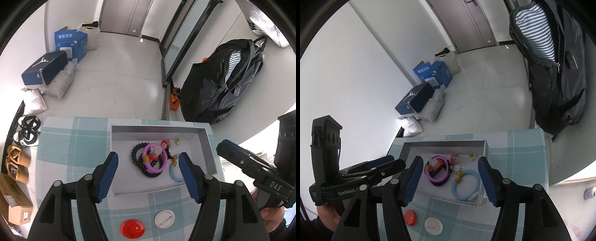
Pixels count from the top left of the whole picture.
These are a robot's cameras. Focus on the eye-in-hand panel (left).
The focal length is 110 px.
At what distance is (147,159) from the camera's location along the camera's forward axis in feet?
0.602

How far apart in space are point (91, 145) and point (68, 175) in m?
0.074

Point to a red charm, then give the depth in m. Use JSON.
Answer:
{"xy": [164, 143], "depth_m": 0.223}

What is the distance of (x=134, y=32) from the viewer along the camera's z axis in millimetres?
1597

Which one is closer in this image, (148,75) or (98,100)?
(98,100)

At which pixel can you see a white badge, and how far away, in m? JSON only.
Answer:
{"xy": [164, 218], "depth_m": 0.163}

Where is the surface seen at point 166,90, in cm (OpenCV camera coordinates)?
(17.5, -34.0, 102.1)

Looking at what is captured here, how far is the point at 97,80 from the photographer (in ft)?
2.758

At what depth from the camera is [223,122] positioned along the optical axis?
0.444 metres

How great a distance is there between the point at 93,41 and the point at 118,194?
1.460 metres

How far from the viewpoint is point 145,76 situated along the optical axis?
1.048m

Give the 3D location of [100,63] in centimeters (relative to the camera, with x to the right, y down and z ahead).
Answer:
(-47.9, -64.0, 96.5)

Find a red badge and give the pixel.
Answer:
(131, 228)

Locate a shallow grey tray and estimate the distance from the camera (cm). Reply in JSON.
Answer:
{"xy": [157, 128], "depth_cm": 18.7}

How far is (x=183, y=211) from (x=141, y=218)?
89 millimetres

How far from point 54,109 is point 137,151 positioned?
2.473 ft

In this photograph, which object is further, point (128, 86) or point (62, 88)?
point (128, 86)

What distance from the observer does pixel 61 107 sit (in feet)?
2.033

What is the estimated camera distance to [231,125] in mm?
397

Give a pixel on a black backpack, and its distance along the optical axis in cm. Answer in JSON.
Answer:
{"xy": [222, 81], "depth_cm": 27.4}

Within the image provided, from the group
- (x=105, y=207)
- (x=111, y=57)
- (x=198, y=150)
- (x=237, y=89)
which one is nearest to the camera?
(x=105, y=207)

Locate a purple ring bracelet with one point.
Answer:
(155,159)

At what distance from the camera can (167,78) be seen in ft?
3.113
